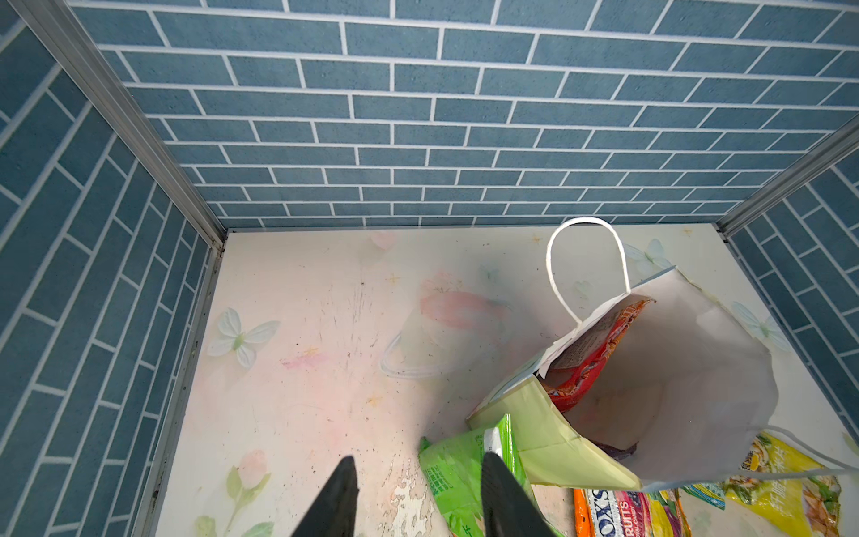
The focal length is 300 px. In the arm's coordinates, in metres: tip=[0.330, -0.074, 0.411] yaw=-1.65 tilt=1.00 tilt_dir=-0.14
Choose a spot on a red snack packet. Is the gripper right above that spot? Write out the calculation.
Red snack packet: pixel (591, 367)
Spot straight below the gripper: (391, 471)
Gap right in the image: about 0.209 m
Gap up in the image: about 0.091 m
Image right, in the arm's axes = (cos(yaw), sin(yaw)) = (cos(-1.65), sin(-1.65)) = (-0.079, -0.997)
Image up, in the arm's axes = (-sin(yaw), cos(yaw)) = (0.997, -0.079)
Move = gap right * image right + gap up * image up = 0.209 * (-0.079, -0.997) + 0.091 * (0.997, -0.079) = (0.074, -0.216) m
Target = tip + move = (0.330, -0.074) + (0.074, -0.216) = (0.404, -0.290) m
Distance to move = sqrt(0.074^2 + (-0.216)^2) = 0.228 m
Lined up (within 0.02 m)? 0.228 >= 0.02, so no
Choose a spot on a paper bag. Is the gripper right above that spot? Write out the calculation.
Paper bag: pixel (697, 372)
Spot straight below the gripper: (391, 471)
Gap right in the image: about 0.338 m
Gap up in the image: about 0.091 m
Image right, in the arm's axes = (cos(yaw), sin(yaw)) = (cos(-1.65), sin(-1.65)) = (-0.079, -0.997)
Image up, in the arm's axes = (-sin(yaw), cos(yaw)) = (0.997, -0.079)
Move = gap right * image right + gap up * image up = 0.338 * (-0.079, -0.997) + 0.091 * (0.997, -0.079) = (0.064, -0.344) m
Target = tip + move = (0.330, -0.074) + (0.064, -0.344) = (0.394, -0.418) m
Distance to move = sqrt(0.064^2 + (-0.344)^2) = 0.350 m
Lined up (within 0.02 m)? 0.350 >= 0.02, so no
